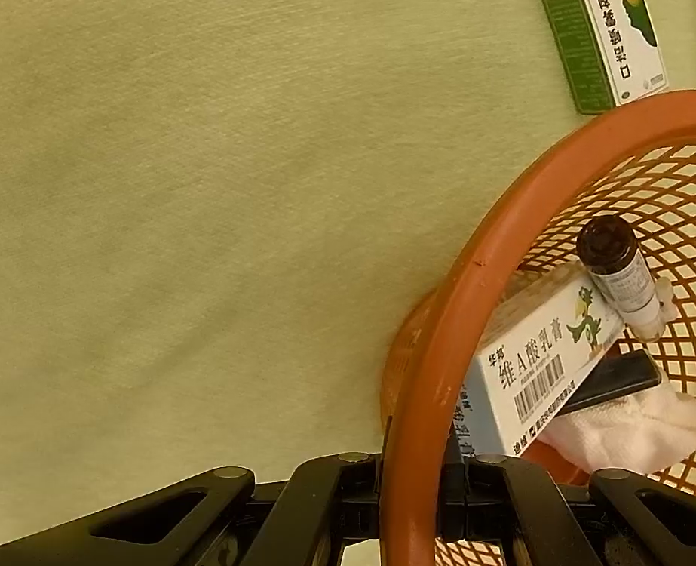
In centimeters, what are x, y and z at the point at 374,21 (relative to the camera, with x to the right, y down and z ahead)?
(0.8, -10.8, 21.4)

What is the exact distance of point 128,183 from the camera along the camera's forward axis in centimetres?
18.5

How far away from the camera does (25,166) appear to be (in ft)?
0.547

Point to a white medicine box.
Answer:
[535, 364]

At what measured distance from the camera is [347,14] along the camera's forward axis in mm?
208

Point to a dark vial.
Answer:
(617, 273)

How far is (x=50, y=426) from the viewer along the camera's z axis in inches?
7.31

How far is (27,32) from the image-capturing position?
15.6cm

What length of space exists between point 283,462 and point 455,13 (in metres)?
0.213

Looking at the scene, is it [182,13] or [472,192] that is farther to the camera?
[472,192]

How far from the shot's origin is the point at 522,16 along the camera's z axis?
0.813 ft

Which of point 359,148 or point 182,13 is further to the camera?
point 359,148

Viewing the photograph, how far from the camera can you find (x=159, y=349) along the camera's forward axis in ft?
0.660

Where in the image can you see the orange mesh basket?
(414, 379)

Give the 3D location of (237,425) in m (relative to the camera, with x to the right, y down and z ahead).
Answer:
(-0.046, 0.057, 0.221)

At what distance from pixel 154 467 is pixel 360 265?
0.119 meters

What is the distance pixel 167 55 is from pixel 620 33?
21.7cm

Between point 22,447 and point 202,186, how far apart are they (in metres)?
0.120

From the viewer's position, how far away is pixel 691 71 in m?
0.323

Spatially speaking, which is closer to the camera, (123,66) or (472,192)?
(123,66)

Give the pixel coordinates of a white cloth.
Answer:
[633,425]
